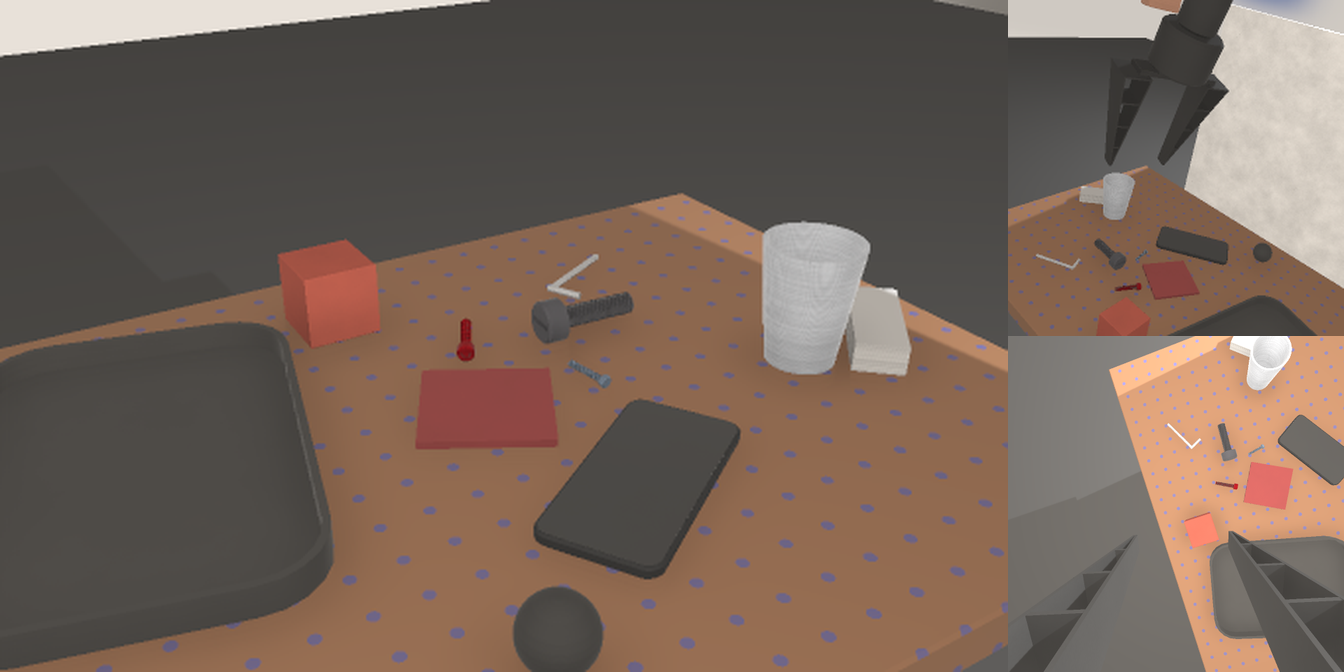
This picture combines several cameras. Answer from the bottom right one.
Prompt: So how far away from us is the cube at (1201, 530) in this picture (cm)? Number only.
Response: 41.0

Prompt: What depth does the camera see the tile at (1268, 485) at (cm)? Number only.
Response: 43.9

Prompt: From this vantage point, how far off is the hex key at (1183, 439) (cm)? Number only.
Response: 46.1

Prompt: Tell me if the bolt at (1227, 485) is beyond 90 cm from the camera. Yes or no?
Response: No

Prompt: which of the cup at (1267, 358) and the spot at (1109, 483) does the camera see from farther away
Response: spot at (1109, 483)

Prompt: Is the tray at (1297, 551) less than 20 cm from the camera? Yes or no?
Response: No

